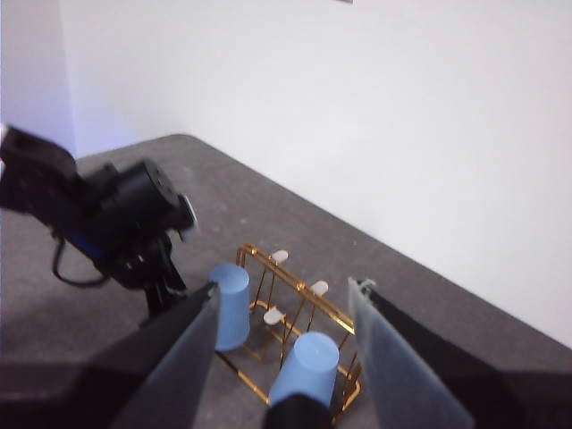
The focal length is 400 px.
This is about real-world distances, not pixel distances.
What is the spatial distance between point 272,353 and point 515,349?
461 millimetres

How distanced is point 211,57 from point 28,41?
25.23 inches

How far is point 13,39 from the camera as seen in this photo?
47.34 inches

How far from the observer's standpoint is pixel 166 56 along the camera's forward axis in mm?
1108

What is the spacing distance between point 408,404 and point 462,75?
749mm

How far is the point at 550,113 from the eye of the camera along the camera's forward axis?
2.186 feet

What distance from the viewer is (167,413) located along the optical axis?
0.09 metres

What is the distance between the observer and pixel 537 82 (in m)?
0.66

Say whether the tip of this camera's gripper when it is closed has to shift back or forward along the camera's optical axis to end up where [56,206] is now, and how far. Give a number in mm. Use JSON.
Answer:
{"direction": "forward", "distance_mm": 233}

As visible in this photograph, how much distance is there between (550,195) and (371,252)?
360 millimetres

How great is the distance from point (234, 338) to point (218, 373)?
7.4 centimetres

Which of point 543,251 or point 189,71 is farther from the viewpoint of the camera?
point 189,71

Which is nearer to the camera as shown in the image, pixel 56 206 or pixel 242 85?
pixel 56 206

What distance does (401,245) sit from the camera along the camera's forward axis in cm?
92.3

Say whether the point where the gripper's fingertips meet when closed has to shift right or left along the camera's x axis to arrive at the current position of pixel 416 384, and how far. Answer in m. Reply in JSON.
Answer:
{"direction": "right", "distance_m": 0.026}

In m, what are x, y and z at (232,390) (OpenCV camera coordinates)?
(-0.087, 0.255, 0.583)

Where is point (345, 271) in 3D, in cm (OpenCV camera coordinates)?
(10.9, 12.1, 83.8)

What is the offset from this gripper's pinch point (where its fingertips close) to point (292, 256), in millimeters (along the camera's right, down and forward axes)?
(-1, 64, 708)

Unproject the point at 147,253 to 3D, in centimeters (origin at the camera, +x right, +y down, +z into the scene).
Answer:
(-15.0, 4.1, 41.7)

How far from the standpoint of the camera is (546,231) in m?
0.73

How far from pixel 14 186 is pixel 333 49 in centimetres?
67.3

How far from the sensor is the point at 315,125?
934 millimetres

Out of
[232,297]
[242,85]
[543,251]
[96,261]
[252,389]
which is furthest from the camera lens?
[242,85]

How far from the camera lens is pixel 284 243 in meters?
0.87

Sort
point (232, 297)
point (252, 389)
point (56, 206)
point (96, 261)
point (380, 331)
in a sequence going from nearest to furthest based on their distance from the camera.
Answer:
point (380, 331) < point (56, 206) < point (96, 261) < point (232, 297) < point (252, 389)

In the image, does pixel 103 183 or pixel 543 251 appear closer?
pixel 103 183

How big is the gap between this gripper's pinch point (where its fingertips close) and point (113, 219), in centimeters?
30.4
